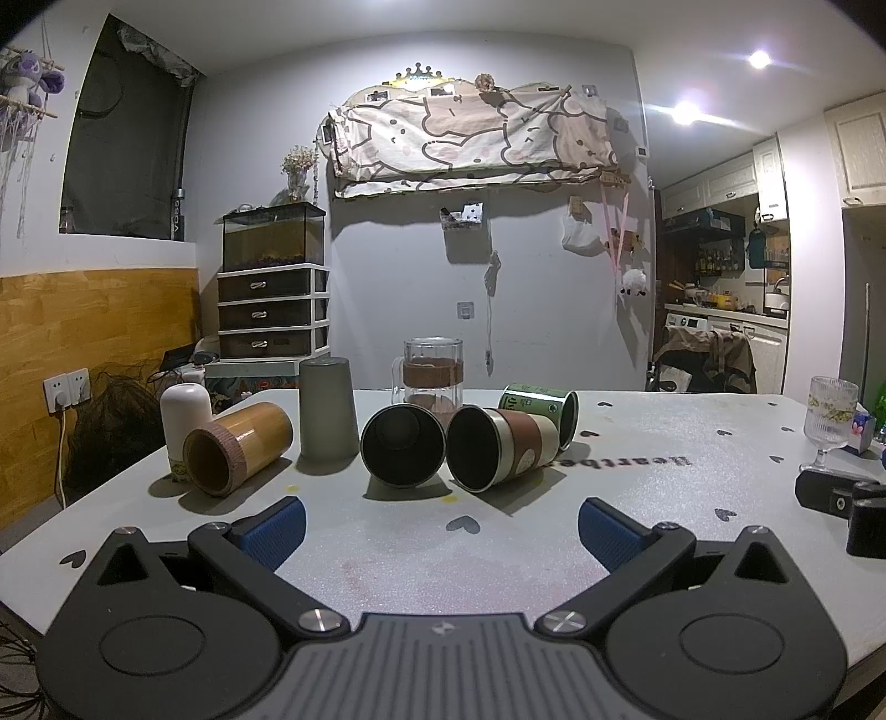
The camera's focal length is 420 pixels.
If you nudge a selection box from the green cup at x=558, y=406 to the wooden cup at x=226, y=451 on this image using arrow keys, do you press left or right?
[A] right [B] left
[B] left
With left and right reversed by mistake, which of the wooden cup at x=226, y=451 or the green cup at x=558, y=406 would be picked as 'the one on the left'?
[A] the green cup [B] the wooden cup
[A] the green cup
